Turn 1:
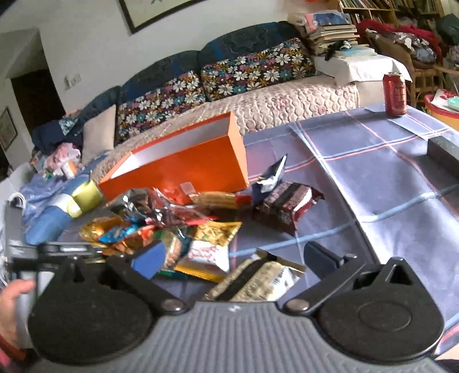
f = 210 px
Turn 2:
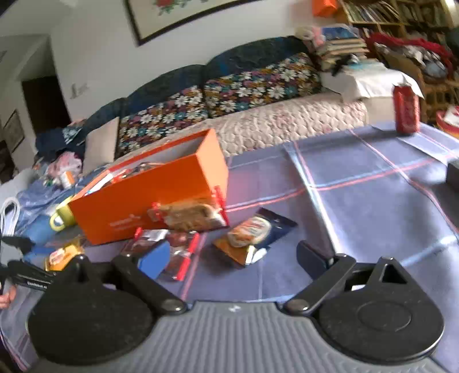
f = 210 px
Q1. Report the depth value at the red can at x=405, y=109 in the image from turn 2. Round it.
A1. Approx. 33 centimeters.

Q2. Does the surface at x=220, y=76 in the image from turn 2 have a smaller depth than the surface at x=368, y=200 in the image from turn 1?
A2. No.

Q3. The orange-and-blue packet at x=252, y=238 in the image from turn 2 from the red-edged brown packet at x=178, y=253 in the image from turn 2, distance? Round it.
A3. Approx. 10 centimeters.

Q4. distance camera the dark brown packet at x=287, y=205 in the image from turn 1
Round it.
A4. Approx. 26 centimeters.

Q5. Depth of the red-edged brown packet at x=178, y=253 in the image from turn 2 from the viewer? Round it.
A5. Approx. 25 centimeters.

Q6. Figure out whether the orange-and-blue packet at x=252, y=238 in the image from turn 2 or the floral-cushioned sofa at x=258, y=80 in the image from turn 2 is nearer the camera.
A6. The orange-and-blue packet.

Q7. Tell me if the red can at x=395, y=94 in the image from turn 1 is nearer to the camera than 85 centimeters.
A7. Yes.

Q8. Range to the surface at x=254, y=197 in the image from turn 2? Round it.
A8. Approx. 34 centimeters.

